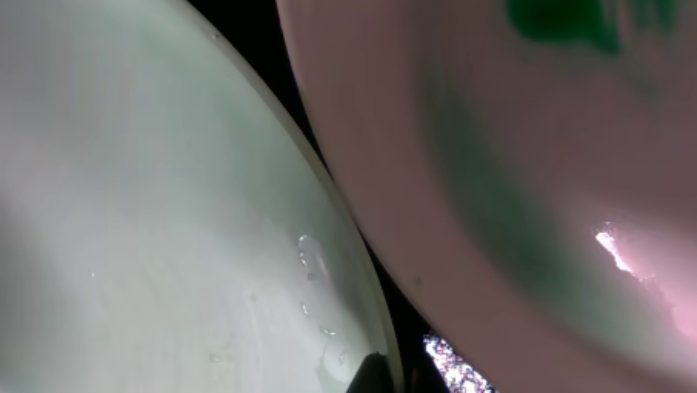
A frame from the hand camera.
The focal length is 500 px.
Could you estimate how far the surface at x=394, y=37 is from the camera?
That's 7.5 centimetres.
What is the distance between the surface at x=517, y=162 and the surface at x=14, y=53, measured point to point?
9.9 centimetres
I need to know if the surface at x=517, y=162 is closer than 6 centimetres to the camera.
no
